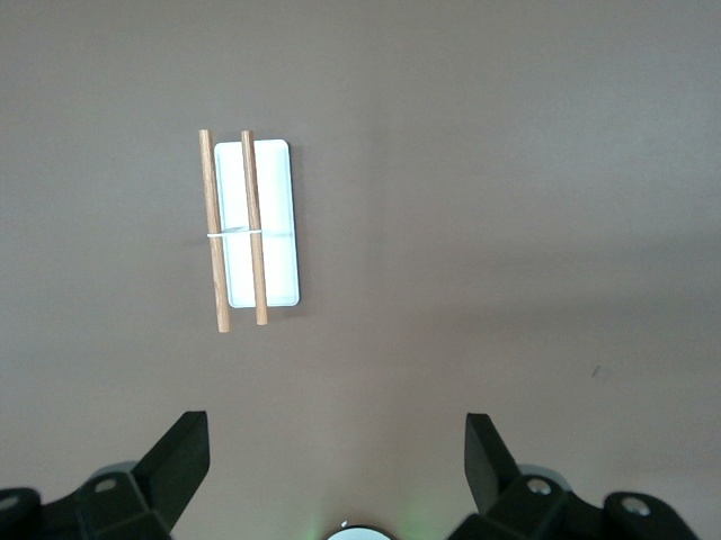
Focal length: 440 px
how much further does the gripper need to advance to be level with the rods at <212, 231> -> 14.7 in
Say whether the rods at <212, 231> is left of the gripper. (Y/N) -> Y
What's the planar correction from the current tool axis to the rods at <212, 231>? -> 6.9 in left and 3.3 in up
